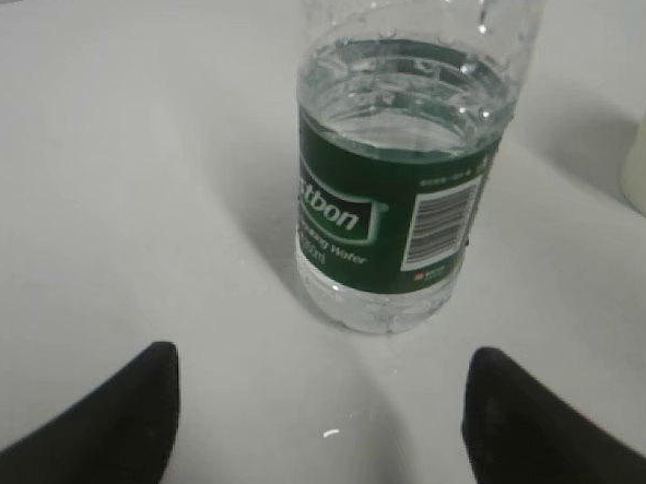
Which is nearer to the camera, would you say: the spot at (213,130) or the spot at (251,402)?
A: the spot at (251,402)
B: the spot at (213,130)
A

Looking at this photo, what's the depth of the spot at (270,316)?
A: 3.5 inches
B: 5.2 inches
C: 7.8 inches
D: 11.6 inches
C

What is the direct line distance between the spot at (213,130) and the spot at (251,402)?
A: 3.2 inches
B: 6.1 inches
B

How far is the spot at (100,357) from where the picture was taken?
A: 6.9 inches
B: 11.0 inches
A

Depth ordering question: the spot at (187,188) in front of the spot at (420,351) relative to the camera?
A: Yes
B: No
B

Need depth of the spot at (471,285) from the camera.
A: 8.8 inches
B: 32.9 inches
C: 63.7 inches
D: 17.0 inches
A

